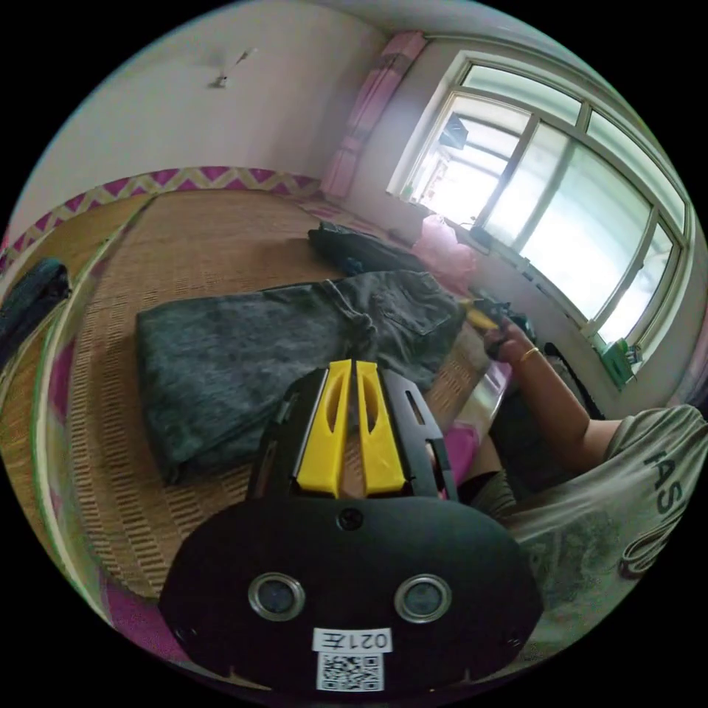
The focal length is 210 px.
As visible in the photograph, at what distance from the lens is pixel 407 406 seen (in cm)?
8.9

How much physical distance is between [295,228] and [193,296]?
599 mm

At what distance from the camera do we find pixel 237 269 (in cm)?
40.0

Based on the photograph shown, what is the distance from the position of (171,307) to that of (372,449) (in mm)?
376

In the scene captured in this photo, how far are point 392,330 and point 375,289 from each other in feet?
0.510

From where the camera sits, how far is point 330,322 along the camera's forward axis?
0.360 meters

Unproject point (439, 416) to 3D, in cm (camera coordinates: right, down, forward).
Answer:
(12.9, 8.6, 29.9)

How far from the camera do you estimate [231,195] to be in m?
0.952

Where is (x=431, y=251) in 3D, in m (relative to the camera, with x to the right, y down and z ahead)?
(0.353, -0.507, 0.869)

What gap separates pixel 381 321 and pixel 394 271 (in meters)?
0.248

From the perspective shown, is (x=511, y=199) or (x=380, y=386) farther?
(x=511, y=199)

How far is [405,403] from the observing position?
0.091 metres

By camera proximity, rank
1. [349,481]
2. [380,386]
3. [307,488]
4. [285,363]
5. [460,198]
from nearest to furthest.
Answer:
[307,488], [380,386], [349,481], [285,363], [460,198]

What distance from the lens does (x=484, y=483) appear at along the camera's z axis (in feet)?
1.291

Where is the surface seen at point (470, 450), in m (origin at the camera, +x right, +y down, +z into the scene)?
(0.185, 0.146, 0.289)

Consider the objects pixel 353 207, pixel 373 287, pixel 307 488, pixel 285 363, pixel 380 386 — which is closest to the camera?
pixel 307 488

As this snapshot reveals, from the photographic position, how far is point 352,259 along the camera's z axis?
53.4 cm

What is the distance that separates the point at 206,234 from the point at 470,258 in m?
1.091

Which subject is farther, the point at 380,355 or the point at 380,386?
the point at 380,355

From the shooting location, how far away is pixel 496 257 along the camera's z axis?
956 millimetres

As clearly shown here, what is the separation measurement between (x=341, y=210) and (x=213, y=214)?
3.535 ft

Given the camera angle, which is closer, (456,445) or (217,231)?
(456,445)

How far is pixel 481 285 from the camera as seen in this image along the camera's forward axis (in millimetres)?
1053
